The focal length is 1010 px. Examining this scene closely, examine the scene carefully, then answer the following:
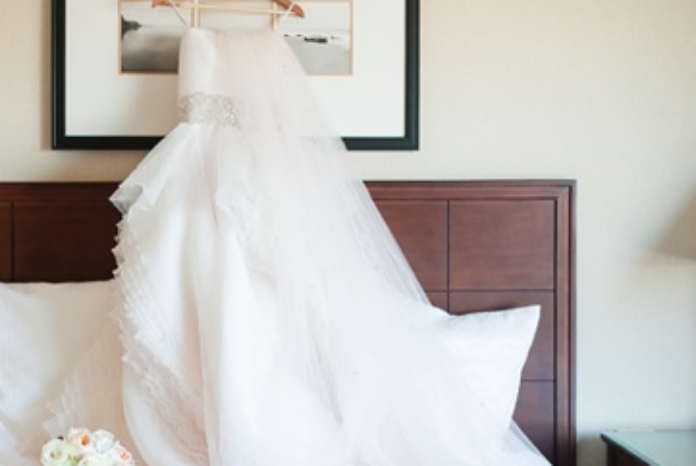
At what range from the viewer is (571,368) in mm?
3120

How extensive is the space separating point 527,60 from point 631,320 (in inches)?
33.4

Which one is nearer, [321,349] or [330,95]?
[321,349]

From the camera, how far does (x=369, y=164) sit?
120 inches

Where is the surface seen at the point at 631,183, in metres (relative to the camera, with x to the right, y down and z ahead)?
(0.85, -0.15, 3.16)

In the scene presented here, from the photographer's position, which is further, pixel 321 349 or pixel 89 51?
pixel 89 51

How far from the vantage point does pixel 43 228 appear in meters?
2.94

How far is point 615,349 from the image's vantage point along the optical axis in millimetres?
3168

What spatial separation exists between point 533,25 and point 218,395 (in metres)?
1.51

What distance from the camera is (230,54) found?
111 inches

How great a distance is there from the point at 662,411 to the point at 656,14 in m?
1.20

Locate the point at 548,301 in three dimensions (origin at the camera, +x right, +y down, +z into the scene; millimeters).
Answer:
(595, 204, 3105)

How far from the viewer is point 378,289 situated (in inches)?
101

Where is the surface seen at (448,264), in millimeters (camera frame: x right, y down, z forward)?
(295, 94, 3060)

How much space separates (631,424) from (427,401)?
3.19ft

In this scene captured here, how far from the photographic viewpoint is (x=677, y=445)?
2.97 meters

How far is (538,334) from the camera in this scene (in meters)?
3.10

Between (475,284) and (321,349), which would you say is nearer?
(321,349)

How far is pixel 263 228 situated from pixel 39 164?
0.83 meters

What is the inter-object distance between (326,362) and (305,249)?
0.29m

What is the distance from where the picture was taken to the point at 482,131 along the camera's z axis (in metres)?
3.10
